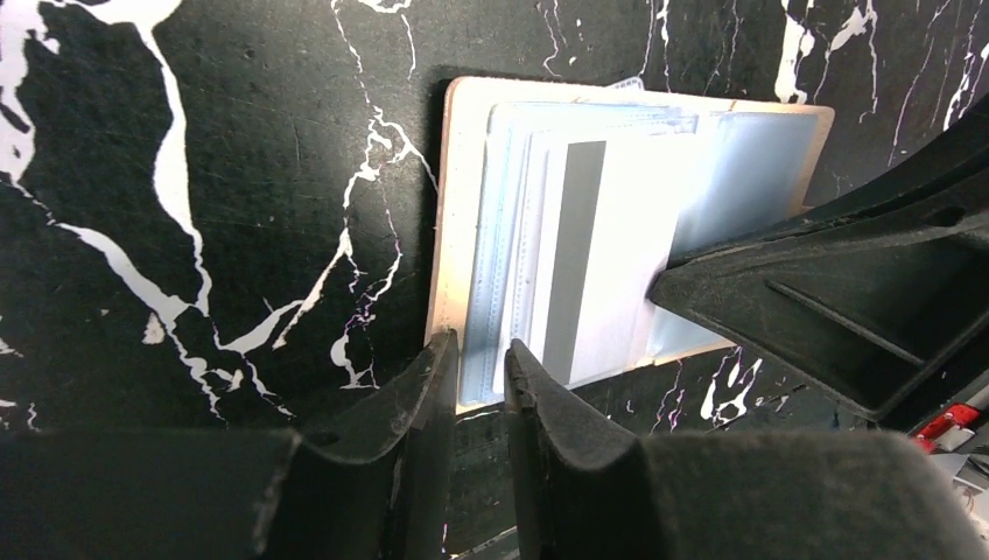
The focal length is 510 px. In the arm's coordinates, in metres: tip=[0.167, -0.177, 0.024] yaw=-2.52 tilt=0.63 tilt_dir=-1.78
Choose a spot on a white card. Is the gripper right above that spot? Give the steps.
White card: pixel (608, 258)
Spot straight below the gripper: (471, 338)
Offset right in the picture ≈ 0.050 m
Offset up in the picture ≈ 0.017 m
Picture right, in the arm's axes = (cos(yaw), sin(yaw)) = (cos(-2.52), sin(-2.52)) = (-0.813, -0.582)
Picture up, in the arm's axes = (-sin(yaw), cos(yaw)) = (0.582, -0.813)
Move = offset right × picture right + offset up × picture up = 0.050 × (-0.813, -0.582) + 0.017 × (0.582, -0.813) = (-0.031, -0.043) m
Goal = tip + move = (0.167, -0.177) + (-0.031, -0.043) = (0.136, -0.220) m
Distance to move = √((-0.031)² + (-0.043)²) = 0.053 m
Lined up (within 0.02 m)? 0.053 ≥ 0.02, so no
